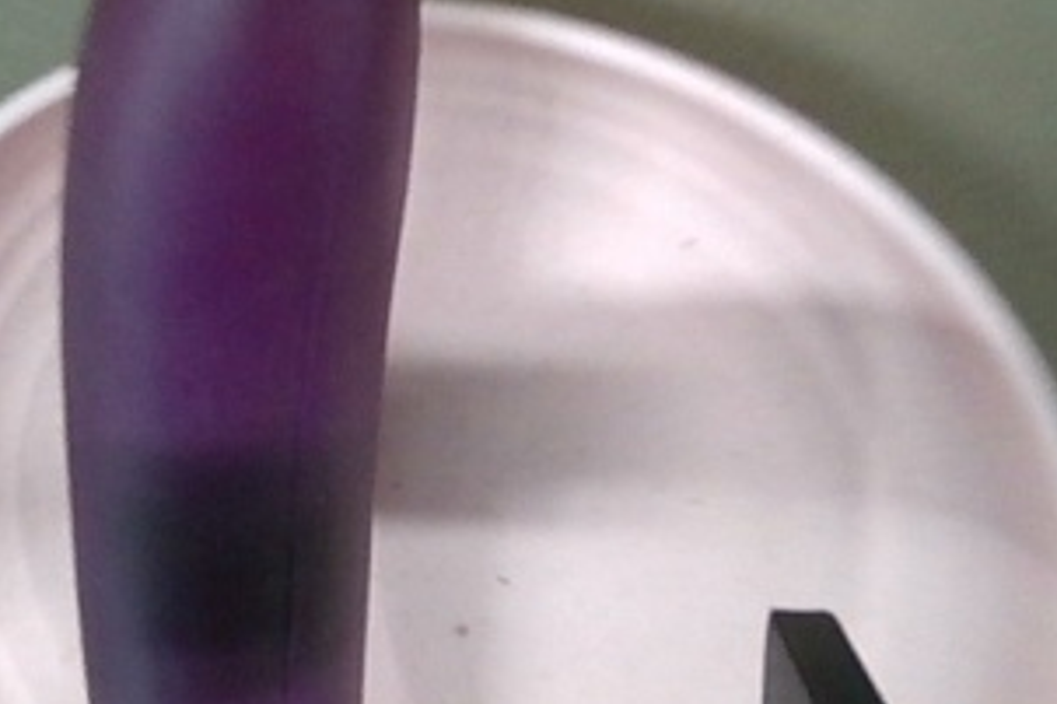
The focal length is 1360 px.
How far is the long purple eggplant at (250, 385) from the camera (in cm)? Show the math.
Actual size ≈ 3.7 cm
Endpoints: (63, 373), (381, 394)
Apparent size = √((381 − 63)² + (394 − 373)²) = 319 px
Depth = focal length × actual size / apparent size = 1360 × 3.7 / 319 = 15.8 cm
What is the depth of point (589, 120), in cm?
18.2
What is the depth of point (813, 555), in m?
0.204
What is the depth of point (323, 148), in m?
0.139
